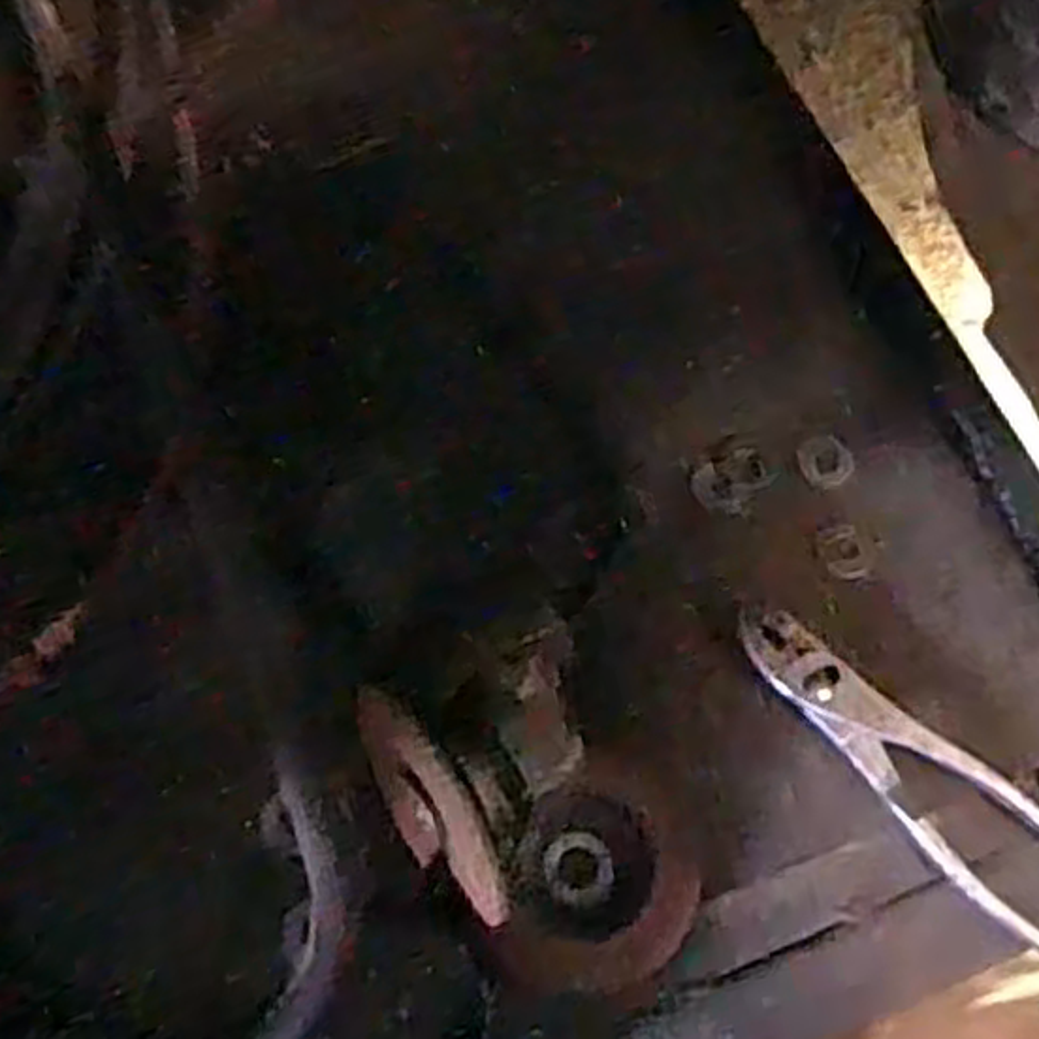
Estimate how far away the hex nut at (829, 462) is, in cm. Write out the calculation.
Edge pixels: (796, 461), (856, 461)
Real size ≈ 2.7 cm
Size in pixels = 856 − 796 = 60 px
Focal length ≈ 1260 px
Distance = focal length × real size ÷ size in pixels = 1260 × 2.7 ÷ 60 = 56.7 cm
